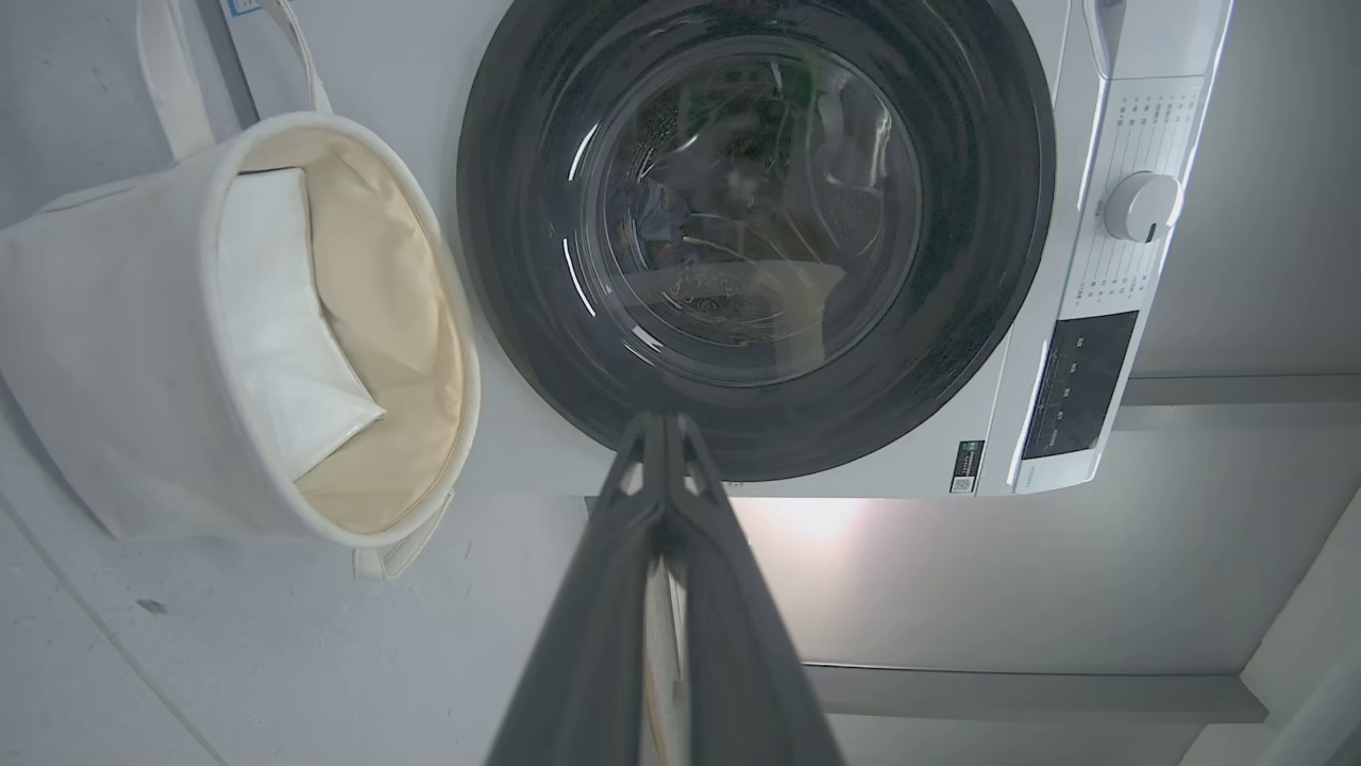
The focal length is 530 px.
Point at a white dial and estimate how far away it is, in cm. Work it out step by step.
Location: (1141, 205)
Endpoints: (1108, 199), (1178, 214)
Size in the image = √((1178 − 1108)² + (214 − 199)²) = 72 px
Physical size ≈ 5.4 cm
Depth = focal length × physical size / size in the image = 530 × 5.4 / 72 = 39.8 cm
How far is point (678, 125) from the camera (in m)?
0.463
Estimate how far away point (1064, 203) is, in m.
0.402
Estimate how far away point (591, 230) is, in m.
0.501
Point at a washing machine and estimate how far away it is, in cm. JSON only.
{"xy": [810, 209], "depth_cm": 47.5}
